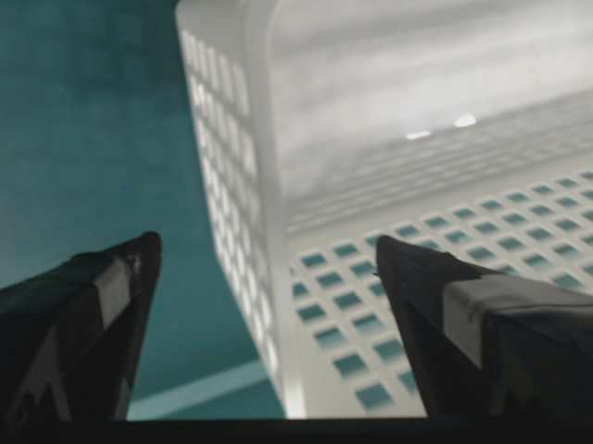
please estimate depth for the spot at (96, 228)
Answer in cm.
around 24.0 cm
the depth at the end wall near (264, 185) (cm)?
around 12.9 cm
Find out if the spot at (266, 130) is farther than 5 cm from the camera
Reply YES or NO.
YES
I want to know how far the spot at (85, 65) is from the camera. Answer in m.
around 0.217 m
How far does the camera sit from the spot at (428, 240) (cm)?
around 26.1 cm
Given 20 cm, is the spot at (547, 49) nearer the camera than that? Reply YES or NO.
NO
